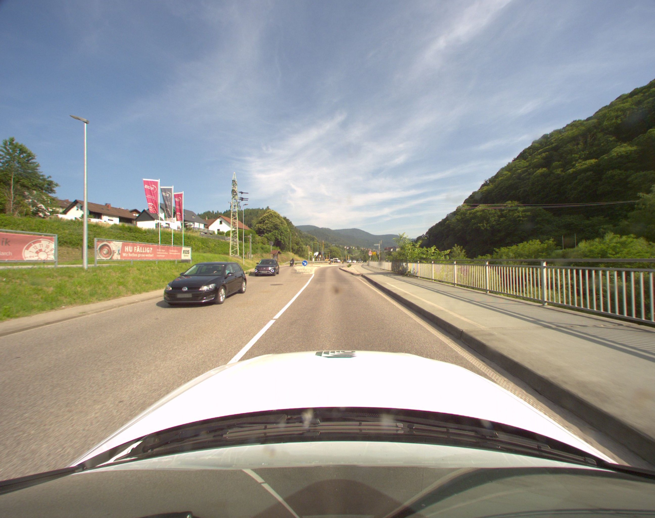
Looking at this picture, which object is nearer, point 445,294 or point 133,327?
point 133,327

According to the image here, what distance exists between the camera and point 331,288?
1242 cm

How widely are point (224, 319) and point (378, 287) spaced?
28.8ft

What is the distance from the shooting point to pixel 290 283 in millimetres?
15285

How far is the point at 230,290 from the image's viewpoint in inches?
367

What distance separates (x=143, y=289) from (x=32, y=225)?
1406 inches

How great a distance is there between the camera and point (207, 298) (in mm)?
8335

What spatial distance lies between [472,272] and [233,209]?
121ft

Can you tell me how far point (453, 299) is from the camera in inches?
300

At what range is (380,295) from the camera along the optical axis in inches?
390

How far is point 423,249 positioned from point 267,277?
12164 millimetres

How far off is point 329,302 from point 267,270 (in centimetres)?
1459

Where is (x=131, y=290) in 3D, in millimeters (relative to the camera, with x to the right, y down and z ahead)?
(-8446, 1367, 10327)

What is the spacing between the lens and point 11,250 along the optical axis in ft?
25.5

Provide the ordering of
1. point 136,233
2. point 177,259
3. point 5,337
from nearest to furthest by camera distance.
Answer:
point 5,337 → point 177,259 → point 136,233

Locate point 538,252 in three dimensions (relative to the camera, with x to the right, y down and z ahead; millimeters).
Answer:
(41724, -937, 49511)

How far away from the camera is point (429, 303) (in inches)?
278

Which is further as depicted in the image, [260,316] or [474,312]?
[260,316]

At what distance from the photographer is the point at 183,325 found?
571 cm

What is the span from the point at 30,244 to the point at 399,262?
2070 centimetres

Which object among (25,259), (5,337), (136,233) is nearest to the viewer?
(5,337)

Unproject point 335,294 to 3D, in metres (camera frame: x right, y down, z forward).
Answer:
(0.15, 1.55, 10.51)

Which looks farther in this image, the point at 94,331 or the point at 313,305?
the point at 313,305
